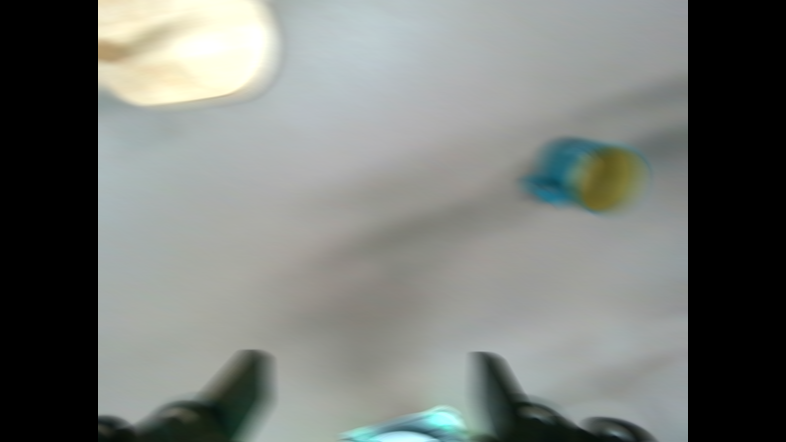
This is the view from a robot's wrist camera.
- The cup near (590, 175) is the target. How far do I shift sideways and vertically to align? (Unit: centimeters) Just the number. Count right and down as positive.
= 26.7, -10.0
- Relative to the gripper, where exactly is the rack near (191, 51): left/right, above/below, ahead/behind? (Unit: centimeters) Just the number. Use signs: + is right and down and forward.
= -23.3, -24.4, 27.9
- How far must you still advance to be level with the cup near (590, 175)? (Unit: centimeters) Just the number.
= 31.6
